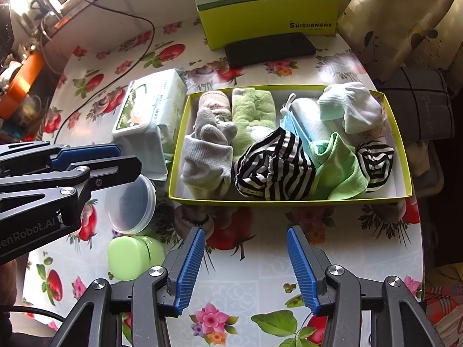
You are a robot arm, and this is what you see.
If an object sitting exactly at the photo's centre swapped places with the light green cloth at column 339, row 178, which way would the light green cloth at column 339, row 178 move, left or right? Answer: left
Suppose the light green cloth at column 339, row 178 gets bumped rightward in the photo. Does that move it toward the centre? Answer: no
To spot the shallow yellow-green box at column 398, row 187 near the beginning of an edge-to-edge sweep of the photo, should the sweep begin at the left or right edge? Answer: right
